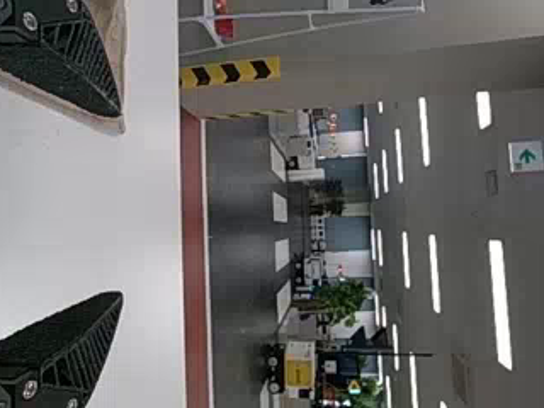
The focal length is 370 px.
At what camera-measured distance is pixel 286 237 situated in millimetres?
8309

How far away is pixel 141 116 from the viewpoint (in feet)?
1.731

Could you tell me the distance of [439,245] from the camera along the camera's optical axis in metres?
5.827

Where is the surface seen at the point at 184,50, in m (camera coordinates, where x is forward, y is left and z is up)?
(2.249, 0.539, 0.947)

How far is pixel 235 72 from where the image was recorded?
224.2cm

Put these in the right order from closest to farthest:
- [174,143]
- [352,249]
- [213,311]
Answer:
[174,143], [213,311], [352,249]

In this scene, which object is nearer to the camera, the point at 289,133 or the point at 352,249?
the point at 289,133

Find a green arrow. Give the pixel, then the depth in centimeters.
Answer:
[526,157], 278.2 centimeters

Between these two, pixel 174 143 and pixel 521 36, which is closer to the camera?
pixel 174 143

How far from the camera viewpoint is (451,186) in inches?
201.59

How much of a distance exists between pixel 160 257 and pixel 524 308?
371.1 centimetres

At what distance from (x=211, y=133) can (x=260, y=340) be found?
312.9 centimetres

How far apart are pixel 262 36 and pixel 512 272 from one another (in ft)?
10.253

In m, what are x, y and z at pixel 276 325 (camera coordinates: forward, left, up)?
(6.532, -0.072, -2.151)

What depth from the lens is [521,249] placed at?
3287 millimetres

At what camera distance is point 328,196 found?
9.759 meters

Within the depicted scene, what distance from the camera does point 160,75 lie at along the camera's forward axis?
594 millimetres

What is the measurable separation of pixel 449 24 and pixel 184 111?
6.122ft
